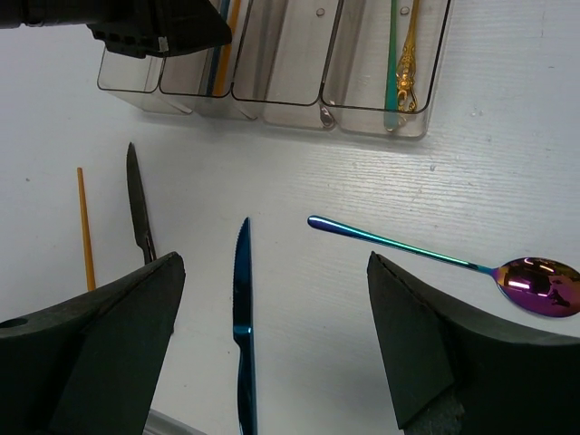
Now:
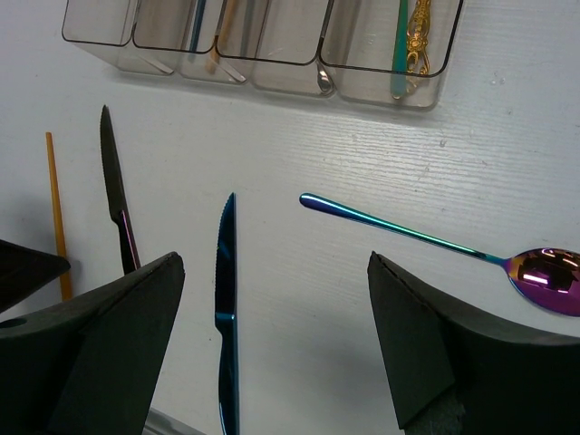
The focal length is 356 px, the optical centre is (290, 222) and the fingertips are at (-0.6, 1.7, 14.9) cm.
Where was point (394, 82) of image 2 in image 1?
[387, 116]
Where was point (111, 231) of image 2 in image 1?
[137, 256]
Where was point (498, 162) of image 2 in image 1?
[482, 183]
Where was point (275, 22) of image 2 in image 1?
[281, 69]
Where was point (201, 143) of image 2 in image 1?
[218, 173]
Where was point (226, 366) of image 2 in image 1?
[243, 377]
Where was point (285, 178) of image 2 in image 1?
[294, 203]
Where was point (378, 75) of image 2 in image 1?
[373, 112]
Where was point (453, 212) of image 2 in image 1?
[445, 228]
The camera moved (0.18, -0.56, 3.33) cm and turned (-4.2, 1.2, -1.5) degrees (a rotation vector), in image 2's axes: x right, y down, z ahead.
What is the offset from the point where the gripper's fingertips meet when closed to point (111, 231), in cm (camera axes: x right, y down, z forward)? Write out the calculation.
In image 1: (137, 256)
Lens distortion: small
Corrected for the turn = (137, 256) rotated by (4.2, -1.2, 1.5) degrees = (128, 226)
Disparity in x = 128 - 111 = 17 px
Pixels from centre = 128 - 290 = -162 px
Depth = (focal length * move right - pixels from centre * move ahead) / disparity = (356 * 0.18 - (-162) * 3.33) / 17 = (64.08 - (-539.46)) / 17 = 603.54 / 17 = 35.5 cm
Right of the camera = (x - centre x) * depth / focal length = (111 - 290) * 35.5 / 356 = -17.8 cm
Down from the camera = (y - centre y) * depth / focal length = (231 - 222) * 35.5 / 356 = 0.9 cm
Offset = (right, down, depth) - fingertips = (-17.8, 0.9, 35.5) - (-0.6, 1.7, 14.9) = (-17.2, -0.8, 20.6) cm
Between the fingers? no
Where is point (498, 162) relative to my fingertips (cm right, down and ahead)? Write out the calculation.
In image 1: (482, 183)
Lens distortion: small
Corrected for the turn = (482, 183) rotated by (4.2, -1.2, 1.5) degrees = (476, 162)
Disparity in x = 476 - 498 = -22 px
Pixels from centre = 476 - 290 = 186 px
Depth = (focal length * move right - pixels from centre * move ahead) / disparity = (356 * 0.18 - 186 * 3.33) / (-22) = (64.08 - 619.38) / (-22) = -555.3 / (-22) = 25.2 cm
Right of the camera ≈ 14.9 cm
Down from the camera ≈ -4.3 cm
Offset = (right, down, depth) - fingertips = (14.9, -4.3, 25.2) - (-0.6, 1.7, 14.9) = (15.5, -6.0, 10.3) cm
Between the fingers? no
